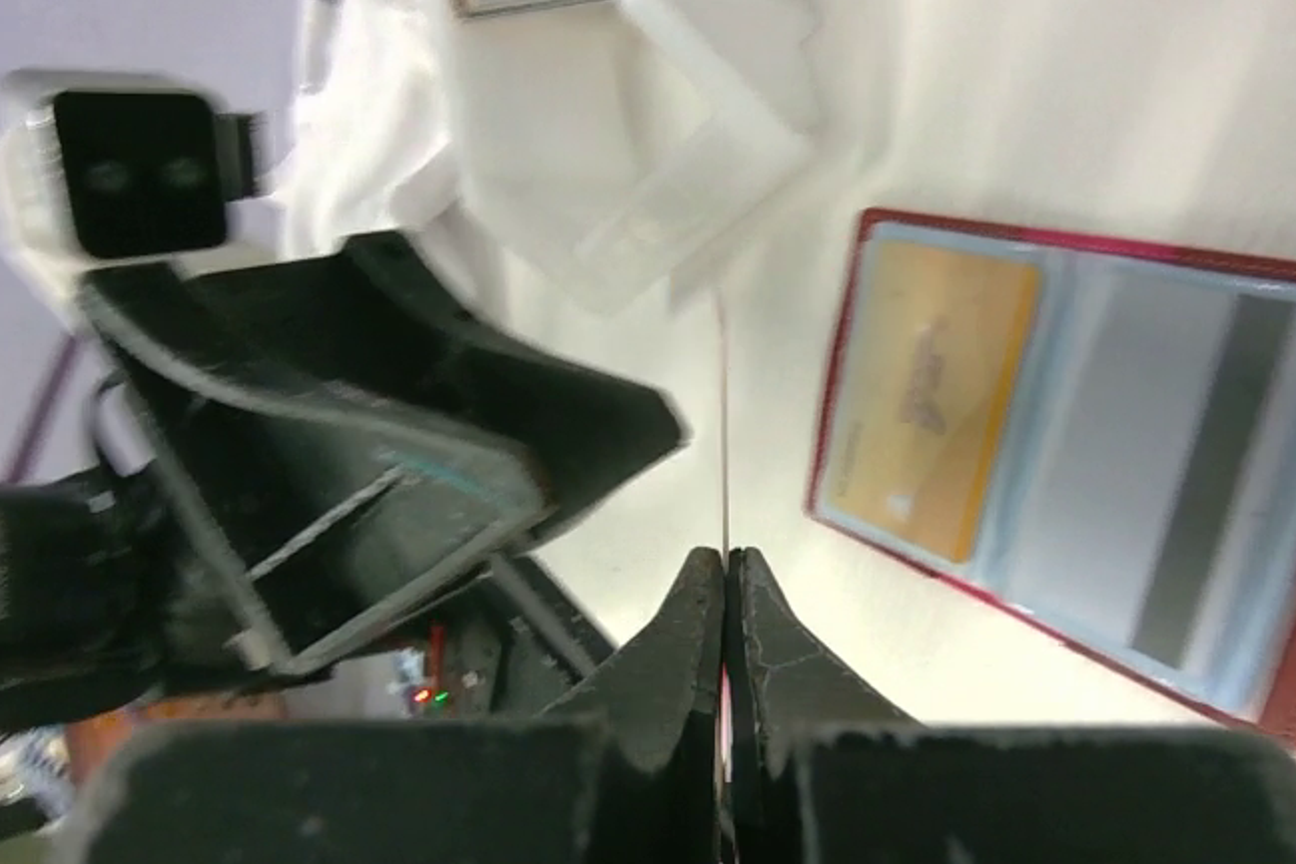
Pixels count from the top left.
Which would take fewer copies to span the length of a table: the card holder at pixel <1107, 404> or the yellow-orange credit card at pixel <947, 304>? The card holder.
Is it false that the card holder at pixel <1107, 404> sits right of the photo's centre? No.
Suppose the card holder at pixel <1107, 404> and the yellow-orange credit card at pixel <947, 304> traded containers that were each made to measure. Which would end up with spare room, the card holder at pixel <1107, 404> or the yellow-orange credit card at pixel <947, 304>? The yellow-orange credit card.
